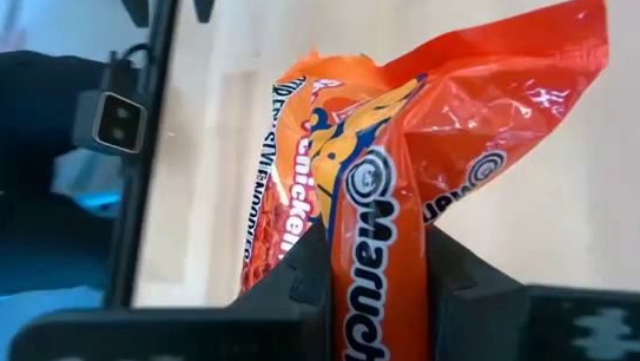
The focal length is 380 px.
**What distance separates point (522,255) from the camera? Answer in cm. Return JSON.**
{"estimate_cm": 22.9}

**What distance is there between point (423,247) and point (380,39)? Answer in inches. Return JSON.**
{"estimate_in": 9.7}

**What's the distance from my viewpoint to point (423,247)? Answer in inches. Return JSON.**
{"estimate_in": 2.8}

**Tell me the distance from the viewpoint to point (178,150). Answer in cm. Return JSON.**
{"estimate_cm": 32.1}

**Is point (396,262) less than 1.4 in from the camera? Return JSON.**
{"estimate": false}

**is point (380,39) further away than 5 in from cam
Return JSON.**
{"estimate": true}

